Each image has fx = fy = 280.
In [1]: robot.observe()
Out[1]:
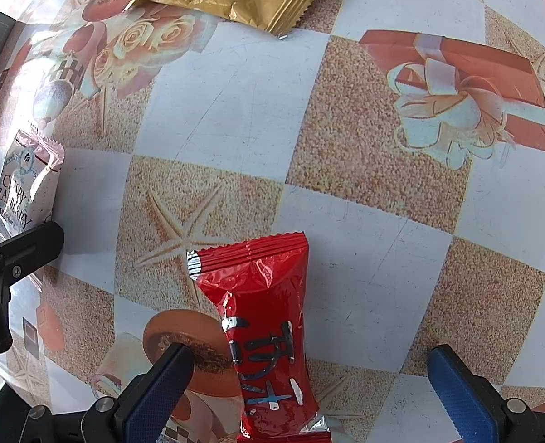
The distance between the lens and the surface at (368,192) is 10.3 cm.
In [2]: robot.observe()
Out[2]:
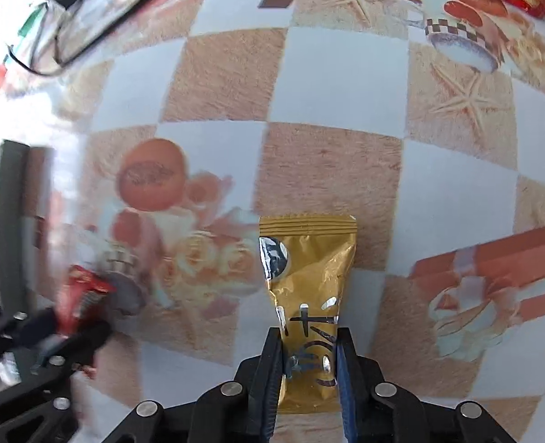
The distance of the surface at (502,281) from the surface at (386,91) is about 15.1 cm.
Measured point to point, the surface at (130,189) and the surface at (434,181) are 21.7 cm apart.
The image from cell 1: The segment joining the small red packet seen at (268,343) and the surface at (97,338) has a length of 11.2 cm.
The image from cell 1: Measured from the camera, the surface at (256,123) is 10.6 cm away.
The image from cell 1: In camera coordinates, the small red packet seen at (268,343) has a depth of 8.8 cm.
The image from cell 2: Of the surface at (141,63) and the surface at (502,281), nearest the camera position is the surface at (502,281).
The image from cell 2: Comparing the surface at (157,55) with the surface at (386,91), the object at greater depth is the surface at (157,55).
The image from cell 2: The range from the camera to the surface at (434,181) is 15.3 cm.
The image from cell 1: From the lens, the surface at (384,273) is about 10.5 cm away.
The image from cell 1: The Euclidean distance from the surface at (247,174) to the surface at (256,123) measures 2.1 cm.
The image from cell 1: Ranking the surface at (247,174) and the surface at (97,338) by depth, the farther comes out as the surface at (97,338).
